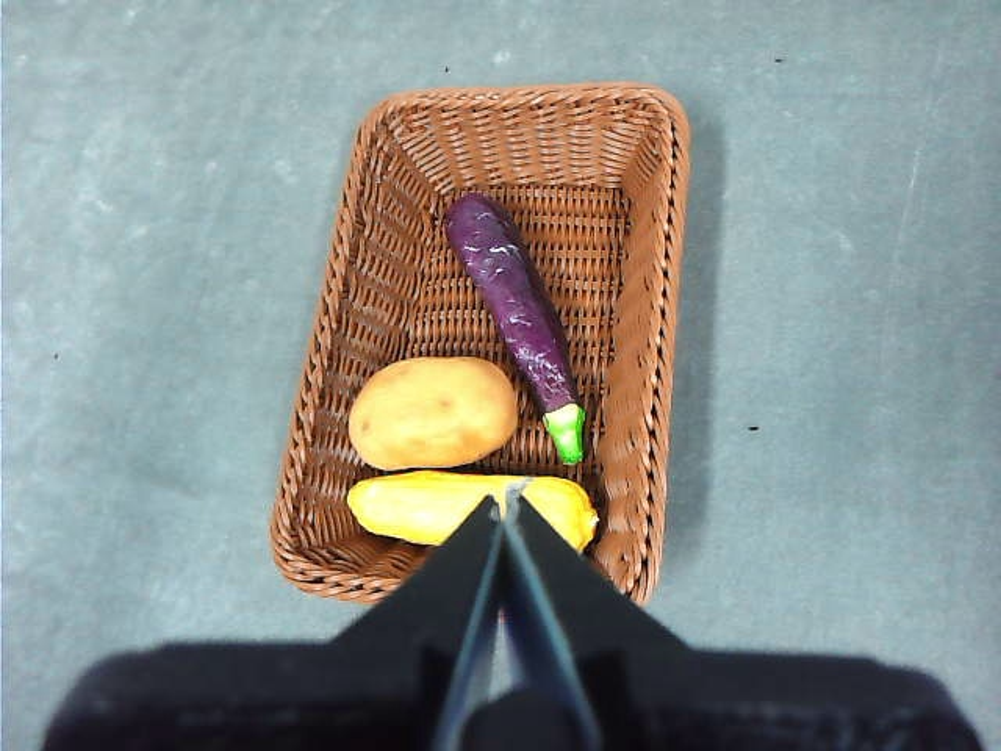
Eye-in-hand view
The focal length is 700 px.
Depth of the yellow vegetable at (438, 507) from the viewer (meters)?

around 0.358 m

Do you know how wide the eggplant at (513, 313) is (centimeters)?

around 3.0 cm

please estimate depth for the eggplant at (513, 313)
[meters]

around 0.384 m

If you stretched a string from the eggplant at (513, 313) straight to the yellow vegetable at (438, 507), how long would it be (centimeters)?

around 11.1 cm

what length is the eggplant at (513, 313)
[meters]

around 0.155 m

